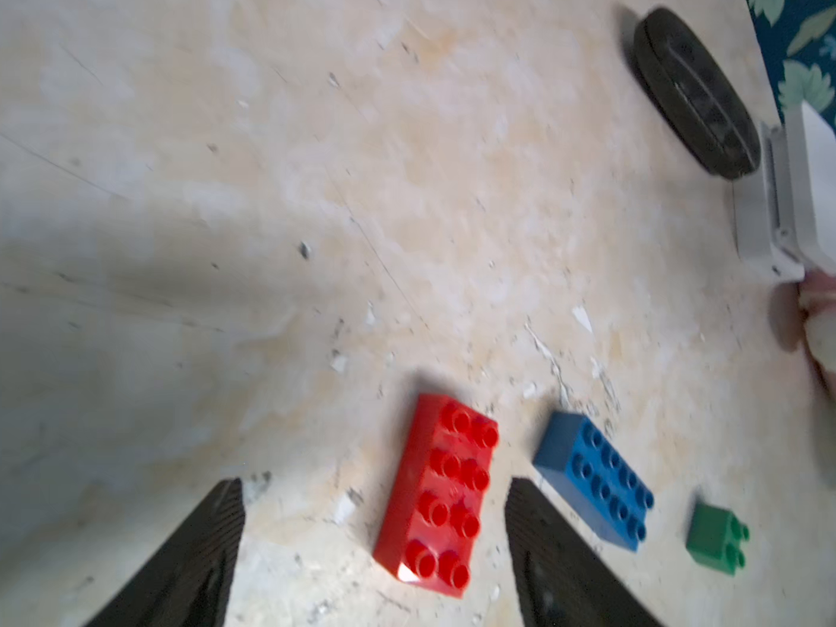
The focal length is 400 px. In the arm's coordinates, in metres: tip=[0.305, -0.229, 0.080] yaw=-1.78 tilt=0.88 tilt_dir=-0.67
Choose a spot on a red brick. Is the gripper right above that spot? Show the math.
Red brick: pixel (437, 493)
Spot straight below the gripper: (300, 462)
Offset right in the picture ≈ 0.050 m
Offset up in the picture ≈ -0.012 m
Picture right, in the arm's axes = (cos(yaw), sin(yaw)) = (cos(-1.78), sin(-1.78)) = (-0.208, -0.978)
Picture up, in the arm's axes = (-sin(yaw), cos(yaw)) = (0.978, -0.208)
Move = offset right × picture right + offset up × picture up = 0.050 × (-0.208, -0.978) + (-0.012) × (0.978, -0.208) = (-0.022, -0.046) m
New position = tip + move = (0.305, -0.229) + (-0.022, -0.046) = (0.283, -0.275) m
Distance to move = √((-0.022)² + (-0.046)²) = 0.051 m
Lined up (within 0.02 m)? 0.051 ≥ 0.02, so no
